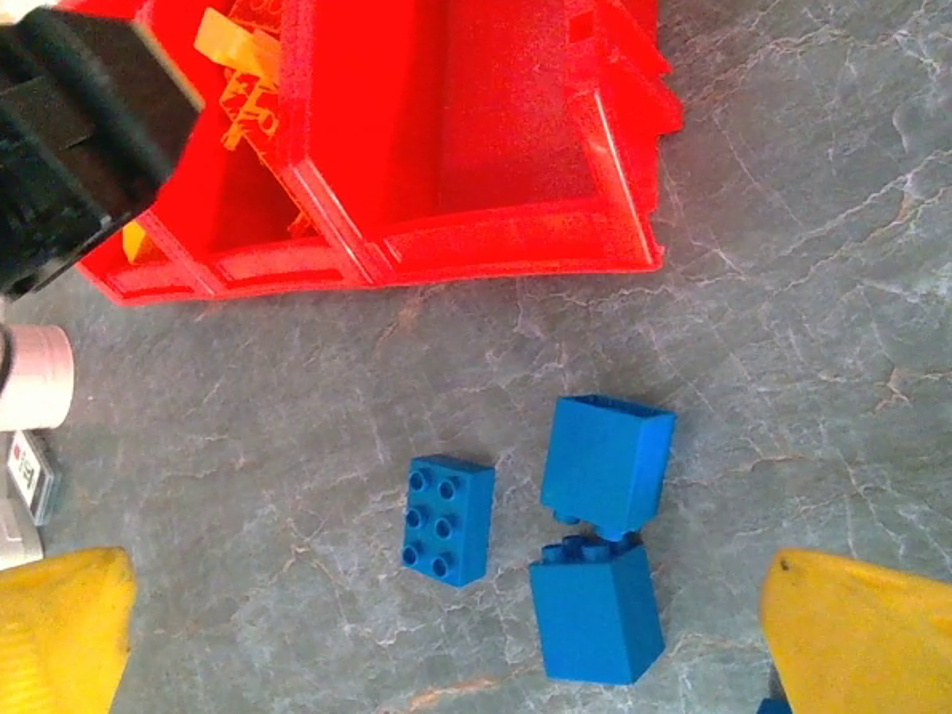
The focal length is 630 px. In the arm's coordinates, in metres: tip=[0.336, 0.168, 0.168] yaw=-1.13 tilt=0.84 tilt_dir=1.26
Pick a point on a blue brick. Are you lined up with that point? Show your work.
Blue brick: at (609, 449)
Going straight down, the gripper lands at: (732, 475)
Offset right in the picture: about -0.029 m
Offset up in the picture: about 0.011 m
Picture right, in the arm's axes = (cos(yaw), sin(yaw)) = (cos(-1.13), sin(-1.13)) = (0.427, -0.904)
Picture up, in the arm's axes = (-sin(yaw), cos(yaw)) = (0.904, 0.427)
Move = offset right * picture right + offset up * picture up = -0.029 * (0.427, -0.904) + 0.011 * (0.904, 0.427) = (-0.002, 0.031) m
New position = tip + move = (0.336, 0.168) + (-0.002, 0.031) = (0.334, 0.199) m
Length of the move = sqrt((-0.002)^2 + 0.031^2) = 0.031 m
Lined up (within 0.02 m)? 0.031 >= 0.02, so no
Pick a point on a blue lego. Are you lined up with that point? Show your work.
Blue lego: at (449, 489)
Going straight down, the gripper lands at: (732, 475)
Offset right in the picture: about -0.105 m
Offset up in the picture: about -0.011 m
Picture right, in the arm's axes = (cos(yaw), sin(yaw)) = (cos(-1.13), sin(-1.13)) = (0.427, -0.904)
Picture up, in the arm's axes = (-sin(yaw), cos(yaw)) = (0.904, 0.427)
Move = offset right * picture right + offset up * picture up = -0.105 * (0.427, -0.904) + (-0.011) * (0.904, 0.427) = (-0.055, 0.090) m
New position = tip + move = (0.336, 0.168) + (-0.055, 0.090) = (0.281, 0.258) m
Length of the move = sqrt((-0.055)^2 + 0.090^2) = 0.105 m
Lined up (within 0.02 m)? 0.105 >= 0.02, so no
